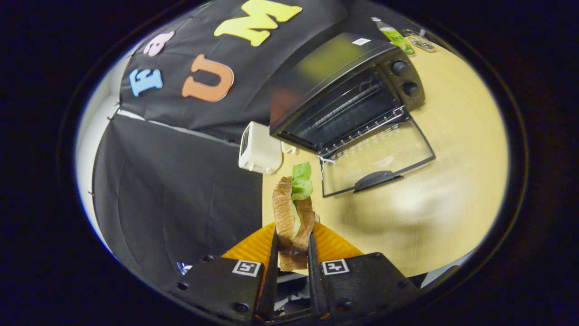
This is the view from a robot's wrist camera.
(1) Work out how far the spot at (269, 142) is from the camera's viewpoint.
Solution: 56.5 cm
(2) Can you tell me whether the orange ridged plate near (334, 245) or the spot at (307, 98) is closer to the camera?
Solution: the orange ridged plate near (334, 245)
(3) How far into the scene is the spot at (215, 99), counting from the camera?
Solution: 65.6 cm
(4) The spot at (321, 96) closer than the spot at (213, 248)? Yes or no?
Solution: yes
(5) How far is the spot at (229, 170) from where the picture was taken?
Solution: 91.2 cm
